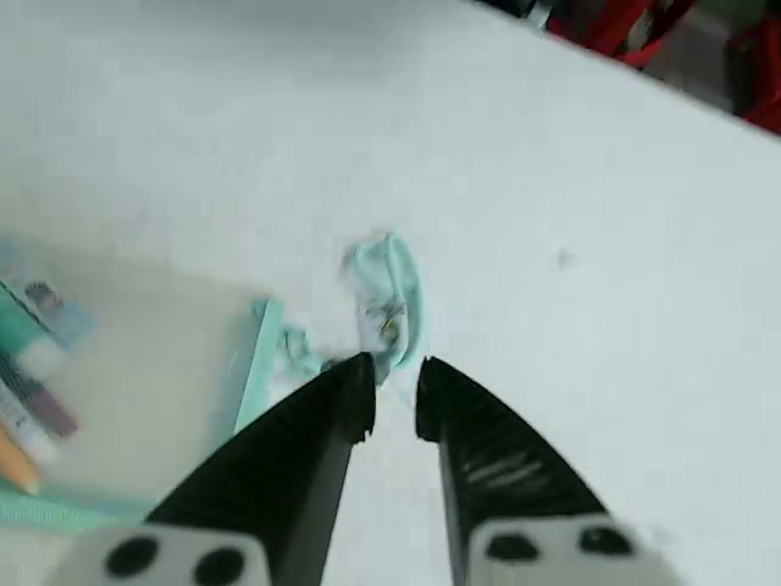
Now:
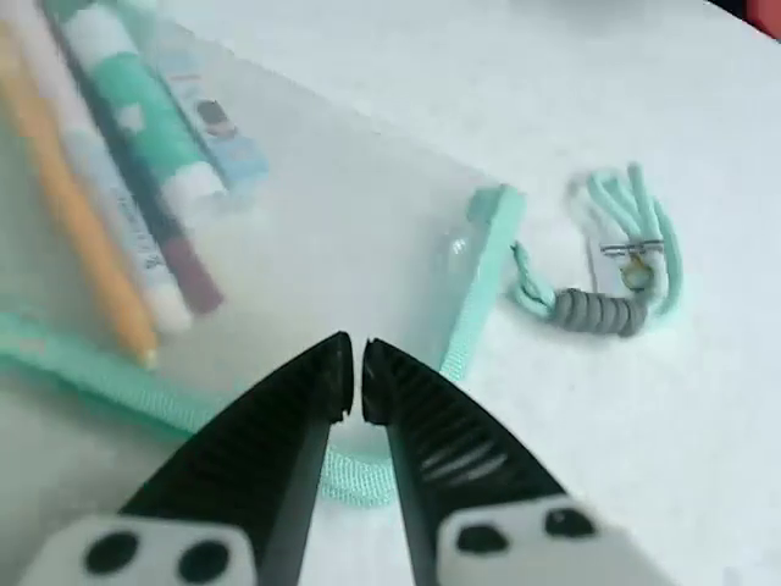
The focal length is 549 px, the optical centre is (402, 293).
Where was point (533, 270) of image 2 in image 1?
[311, 343]
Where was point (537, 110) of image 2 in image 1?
[318, 188]
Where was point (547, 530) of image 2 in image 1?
on the gripper
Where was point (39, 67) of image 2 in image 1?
out of view
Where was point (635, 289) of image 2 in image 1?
[390, 342]
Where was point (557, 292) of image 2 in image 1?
[329, 358]
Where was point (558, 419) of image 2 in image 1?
hidden
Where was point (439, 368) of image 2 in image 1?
hidden
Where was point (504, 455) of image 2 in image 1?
on the gripper
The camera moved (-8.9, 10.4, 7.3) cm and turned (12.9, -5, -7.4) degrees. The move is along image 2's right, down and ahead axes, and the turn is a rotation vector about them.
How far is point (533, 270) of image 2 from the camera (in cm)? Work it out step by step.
Match in image 1: (311, 343)
Lens distortion: small
Without the rotation = (311, 343) rotated by (-12.9, 5, 7.4) degrees = (343, 461)
Shift in y = 461 - 270 = 191 px
Pixels from centre = 461 - 293 = 168 px
Depth = (focal length · move down - pixels from centre · move ahead) / shift = (549 · 10.4 - 168 · 7.3) / 191 = (5709.6 - 1226.4) / 191 = 4483.2 / 191 = 23.5 cm
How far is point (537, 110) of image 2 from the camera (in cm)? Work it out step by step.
Match in image 1: (318, 188)
Lens distortion: small
Without the rotation = (318, 188) rotated by (-12.9, 5, 7.4) degrees = (374, 306)
Shift in y = 306 - 110 = 196 px
Pixels from centre = 306 - 293 = 13 px
Depth = (focal length · move down - pixels from centre · move ahead) / shift = (549 · 10.4 - 13 · 7.3) / 196 = (5709.6 - 94.9) / 196 = 5614.7 / 196 = 28.6 cm
